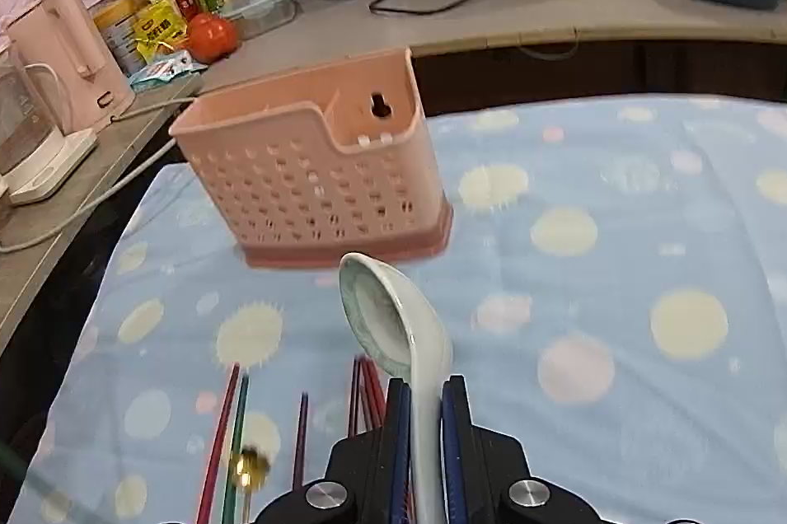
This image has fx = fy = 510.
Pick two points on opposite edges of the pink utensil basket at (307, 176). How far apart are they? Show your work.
Actual size ≈ 16.0 cm
Edges: (287, 71), (335, 266)
Size in pixels = √((335 - 287)² + (266 - 71)²) = 201 px
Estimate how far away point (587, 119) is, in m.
0.47
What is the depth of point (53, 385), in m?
0.70
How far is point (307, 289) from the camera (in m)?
0.40
